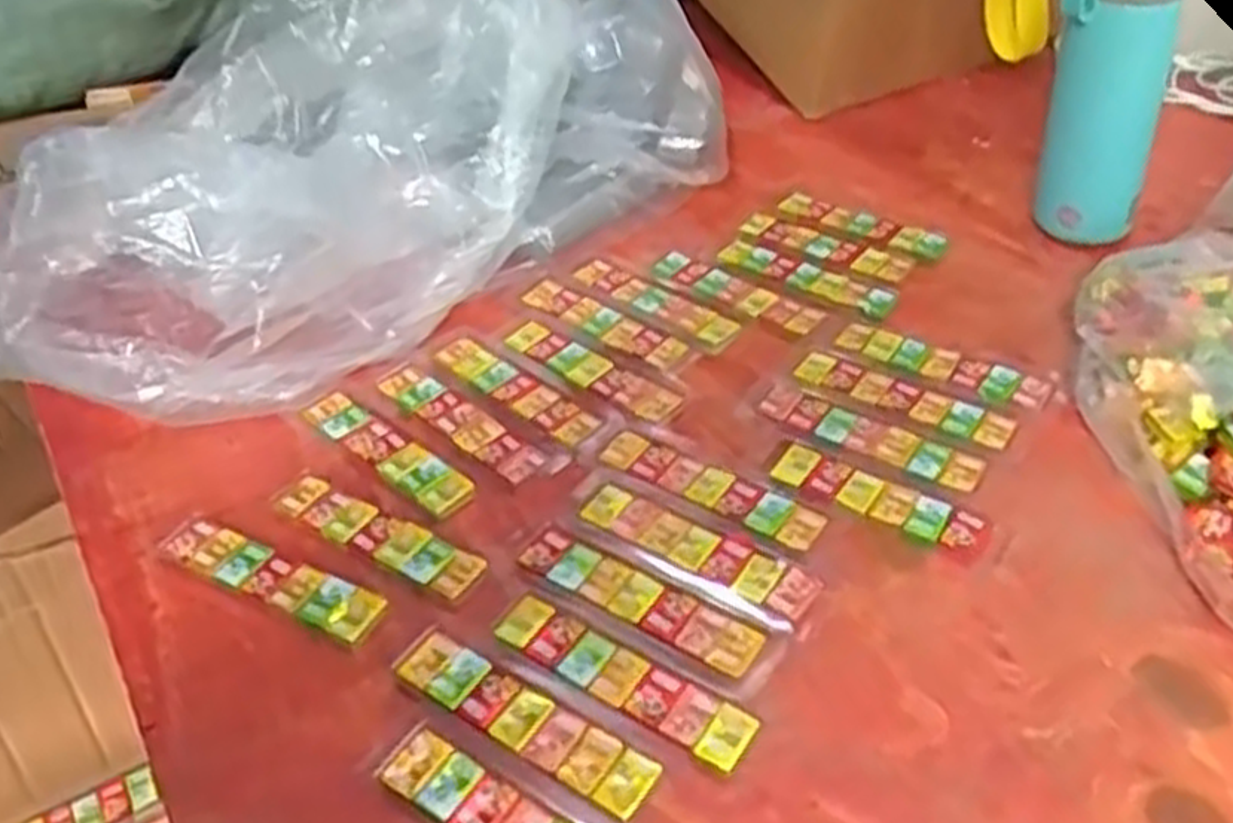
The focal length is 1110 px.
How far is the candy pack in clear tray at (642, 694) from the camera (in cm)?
46.1
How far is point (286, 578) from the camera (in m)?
0.511
